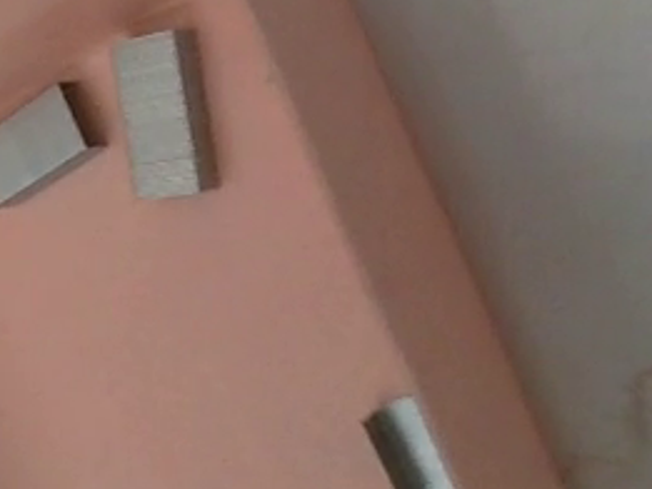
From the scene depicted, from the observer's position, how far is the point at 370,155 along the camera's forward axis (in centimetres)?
12.4

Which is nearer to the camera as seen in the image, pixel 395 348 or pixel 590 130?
pixel 395 348

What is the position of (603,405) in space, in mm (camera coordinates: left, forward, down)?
(-38, 137, 22)

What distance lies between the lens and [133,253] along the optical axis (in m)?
0.17

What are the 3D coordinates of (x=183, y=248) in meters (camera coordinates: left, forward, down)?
(0.023, 0.160, 0.001)

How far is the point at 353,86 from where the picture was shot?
0.417 feet

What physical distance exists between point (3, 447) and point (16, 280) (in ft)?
0.12

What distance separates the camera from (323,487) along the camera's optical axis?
15.9 centimetres

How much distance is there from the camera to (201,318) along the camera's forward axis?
0.530 feet

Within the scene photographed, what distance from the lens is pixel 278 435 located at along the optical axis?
0.16m

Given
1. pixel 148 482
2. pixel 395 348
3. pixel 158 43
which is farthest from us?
pixel 148 482

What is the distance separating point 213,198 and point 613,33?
0.212 ft

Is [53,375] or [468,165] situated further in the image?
[53,375]

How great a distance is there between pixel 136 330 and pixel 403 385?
0.05 m

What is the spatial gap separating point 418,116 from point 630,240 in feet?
0.11

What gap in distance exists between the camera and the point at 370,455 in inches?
6.09

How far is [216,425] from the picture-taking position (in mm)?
166

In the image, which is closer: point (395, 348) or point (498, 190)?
point (395, 348)

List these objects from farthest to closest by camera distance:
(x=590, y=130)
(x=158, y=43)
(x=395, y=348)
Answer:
(x=158, y=43) > (x=590, y=130) > (x=395, y=348)

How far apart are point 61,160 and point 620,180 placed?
0.298 feet

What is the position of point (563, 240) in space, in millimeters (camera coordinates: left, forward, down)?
(-32, 135, -1)

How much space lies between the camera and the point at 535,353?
140mm

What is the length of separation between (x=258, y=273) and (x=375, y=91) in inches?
1.43
